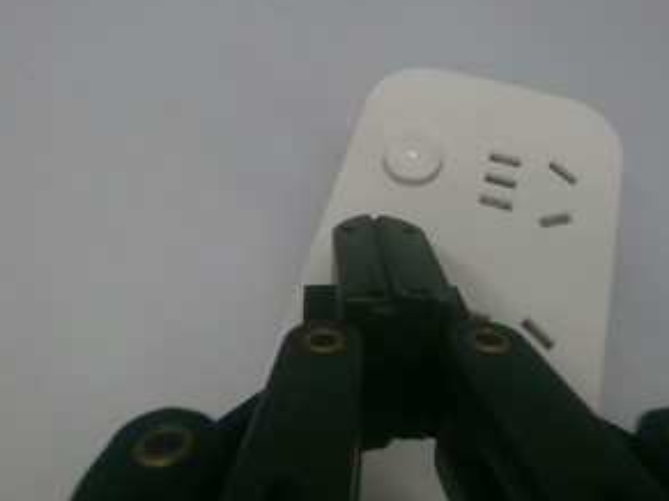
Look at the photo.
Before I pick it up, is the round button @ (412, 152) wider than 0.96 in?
no

